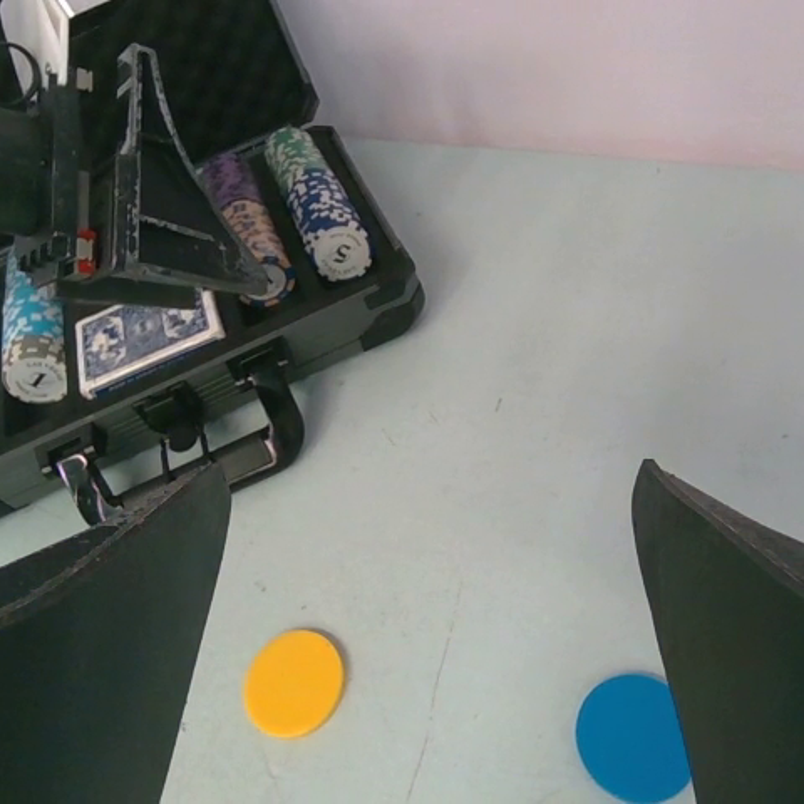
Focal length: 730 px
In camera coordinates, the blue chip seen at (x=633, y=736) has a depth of 11.8 inches.
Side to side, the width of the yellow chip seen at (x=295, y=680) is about 2.0 inches.
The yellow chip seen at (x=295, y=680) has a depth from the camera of 13.6 inches.
